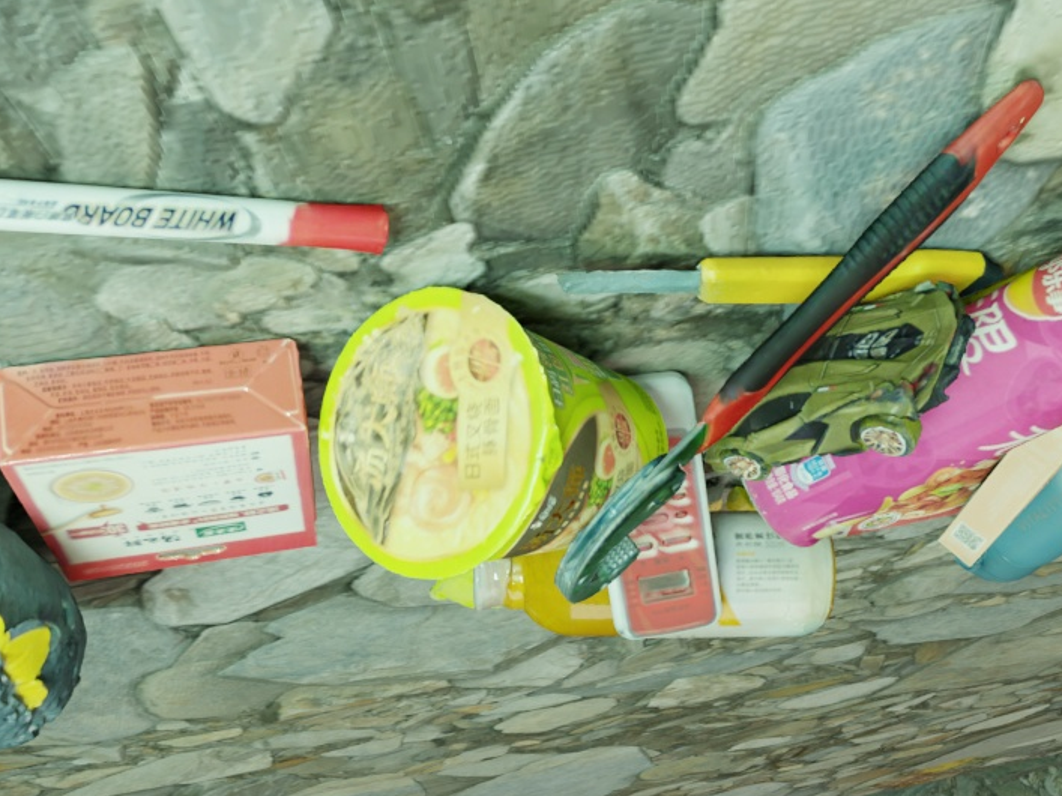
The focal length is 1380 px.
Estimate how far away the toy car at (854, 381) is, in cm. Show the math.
Opposite edges: (746, 479), (944, 282)
Real size across the view ≈ 12.1 cm
Size in the image = √((944 − 746)² + (479 − 282)²) = 279 px
Distance from the camera = focal length × real size ÷ size in the image = 1380 × 12.1 ÷ 279 = 59.8 cm
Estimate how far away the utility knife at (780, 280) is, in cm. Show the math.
Opposite edges: (563, 289), (1002, 269)
Real size across the view ≈ 18.1 cm
Size in the image = √((1002 − 563)² + (289 − 269)²) = 439 px
Distance from the camera = focal length × real size ÷ size in the image = 1380 × 18.1 ÷ 439 = 56.9 cm
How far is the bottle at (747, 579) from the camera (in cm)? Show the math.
Opposite edges: (468, 577), (834, 574)
Real size across the view ≈ 19.5 cm
Size in the image = √((834 − 468)² + (577 − 574)²) = 366 px
Distance from the camera = focal length × real size ÷ size in the image = 1380 × 19.5 ÷ 366 = 73.5 cm
